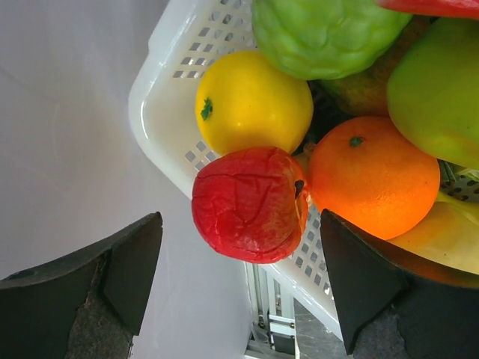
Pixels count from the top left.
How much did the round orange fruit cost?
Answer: I can't tell its price from the photo.
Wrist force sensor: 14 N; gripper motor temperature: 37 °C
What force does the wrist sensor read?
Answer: 14 N
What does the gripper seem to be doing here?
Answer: It seems to be picking up a piece of produce from a basket or putting one into it.
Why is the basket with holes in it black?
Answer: It isn't black; it's white.
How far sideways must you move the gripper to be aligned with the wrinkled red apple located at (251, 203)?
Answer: right by 0.6 cm
